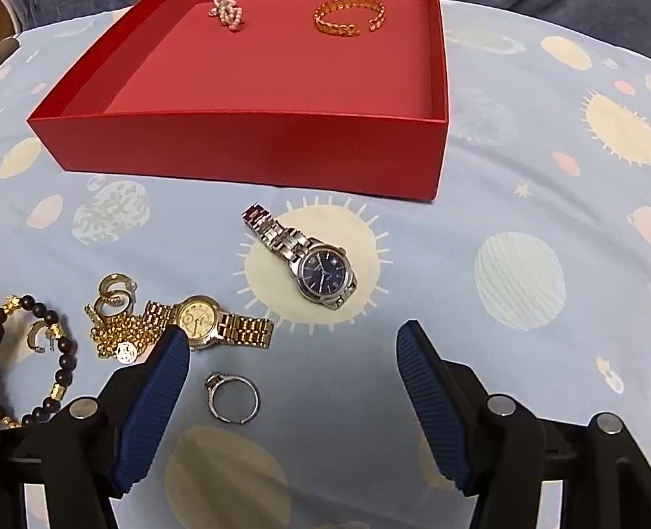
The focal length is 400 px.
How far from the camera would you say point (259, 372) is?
15.5cm

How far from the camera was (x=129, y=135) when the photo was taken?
18.1 centimetres

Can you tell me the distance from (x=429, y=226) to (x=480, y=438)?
0.12m

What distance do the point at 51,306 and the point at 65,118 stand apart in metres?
0.10

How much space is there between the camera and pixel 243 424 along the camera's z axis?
0.14 meters

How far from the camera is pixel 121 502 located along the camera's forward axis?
128mm

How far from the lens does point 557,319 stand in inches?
6.04

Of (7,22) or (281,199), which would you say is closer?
(281,199)

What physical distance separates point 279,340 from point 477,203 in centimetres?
11.4

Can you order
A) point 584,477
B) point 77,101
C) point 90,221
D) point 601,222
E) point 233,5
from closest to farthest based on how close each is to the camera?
1. point 584,477
2. point 601,222
3. point 90,221
4. point 77,101
5. point 233,5

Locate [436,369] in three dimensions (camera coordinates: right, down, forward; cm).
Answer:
(2.8, 2.7, 9.5)

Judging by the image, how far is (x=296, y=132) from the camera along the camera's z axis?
161mm

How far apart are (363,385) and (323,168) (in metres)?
0.10

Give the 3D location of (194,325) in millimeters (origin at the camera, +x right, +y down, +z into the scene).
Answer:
(-53, 26, 156)

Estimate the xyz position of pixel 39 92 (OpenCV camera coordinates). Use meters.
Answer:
(-0.278, -0.162, 0.286)

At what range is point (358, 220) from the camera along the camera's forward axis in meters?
0.18

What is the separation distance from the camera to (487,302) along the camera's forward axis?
161 millimetres

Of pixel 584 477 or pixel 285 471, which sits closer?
pixel 584 477

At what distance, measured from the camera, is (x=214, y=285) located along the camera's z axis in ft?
0.57

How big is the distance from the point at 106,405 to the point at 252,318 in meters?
0.09

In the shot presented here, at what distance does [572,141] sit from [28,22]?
1371 millimetres

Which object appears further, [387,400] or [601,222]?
[601,222]

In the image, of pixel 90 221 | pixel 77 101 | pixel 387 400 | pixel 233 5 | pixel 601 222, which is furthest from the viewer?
pixel 233 5
